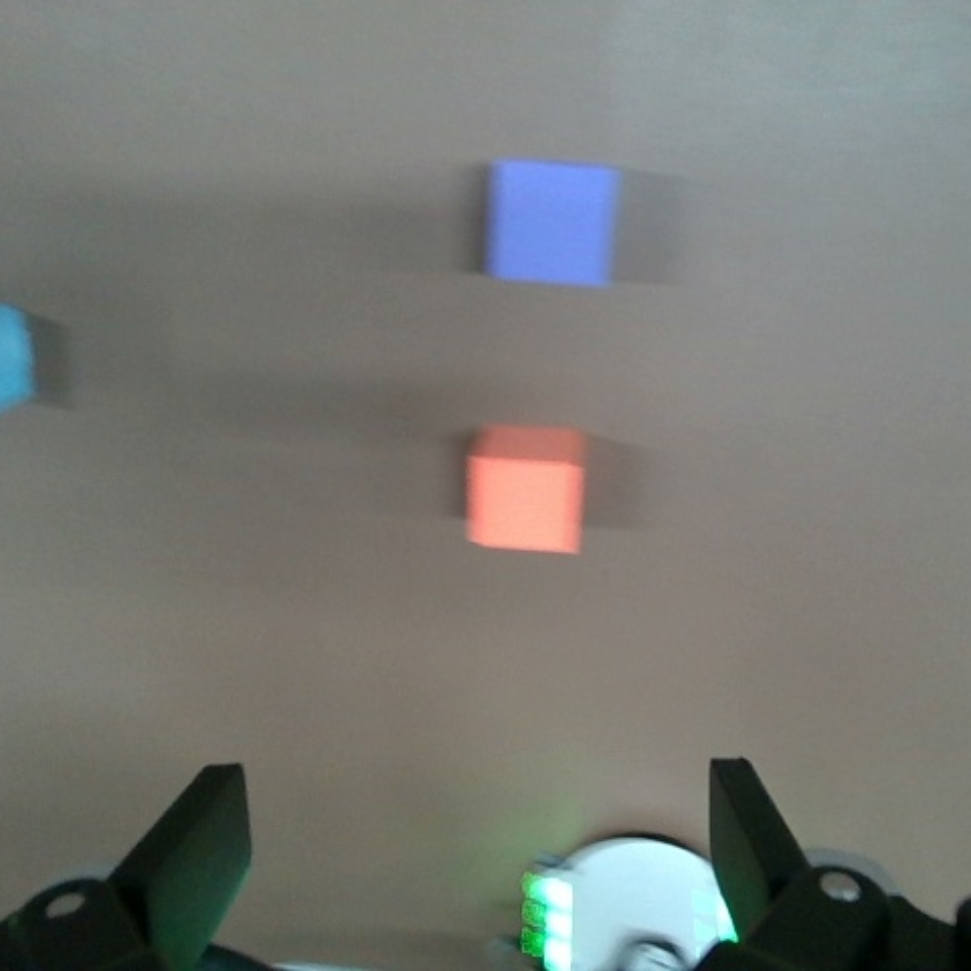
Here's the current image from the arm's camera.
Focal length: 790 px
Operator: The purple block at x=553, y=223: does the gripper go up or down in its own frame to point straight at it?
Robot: up
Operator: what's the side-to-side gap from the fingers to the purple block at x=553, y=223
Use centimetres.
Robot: 2.5 right
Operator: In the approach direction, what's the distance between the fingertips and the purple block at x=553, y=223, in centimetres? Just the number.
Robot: 26.7
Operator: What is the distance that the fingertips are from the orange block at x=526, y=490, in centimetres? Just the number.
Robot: 31.7
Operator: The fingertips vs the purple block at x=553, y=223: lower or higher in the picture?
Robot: lower
